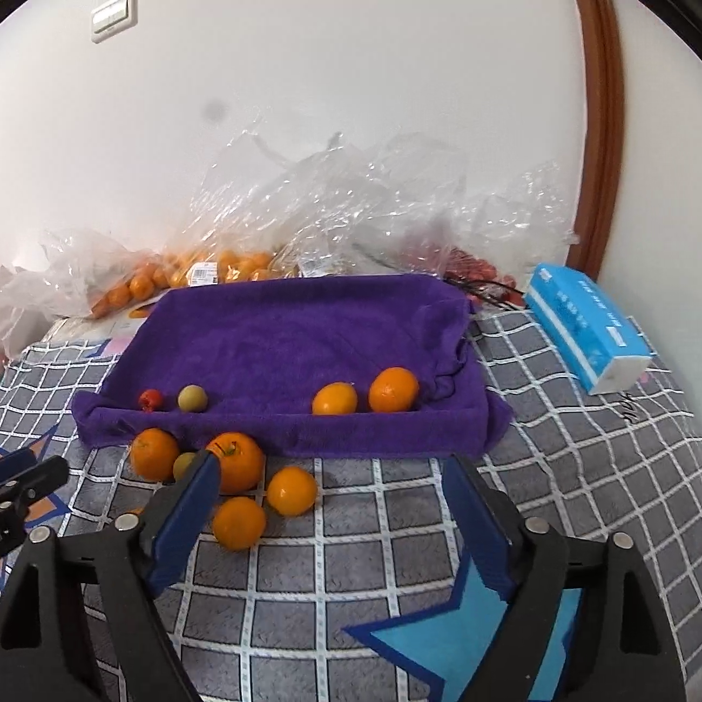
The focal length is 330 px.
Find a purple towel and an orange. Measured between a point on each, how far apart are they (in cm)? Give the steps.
Purple towel: at (261, 347), depth ≈ 33.4 cm
Orange: at (396, 386), depth ≈ 23.9 cm
Difference across the image ≈ 12.4 cm
Depth difference = 33.4 - 23.9 = 9.5 cm
Distance = √(difference across the image² + depth difference²) = √(12.4² + 9.5²) = 15.6 cm
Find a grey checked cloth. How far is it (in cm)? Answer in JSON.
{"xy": [255, 625], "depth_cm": 14.6}
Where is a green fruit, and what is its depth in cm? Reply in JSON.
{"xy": [191, 398], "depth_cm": 26.1}
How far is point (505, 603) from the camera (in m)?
0.143
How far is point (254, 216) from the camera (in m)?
0.411
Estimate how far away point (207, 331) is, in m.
0.361
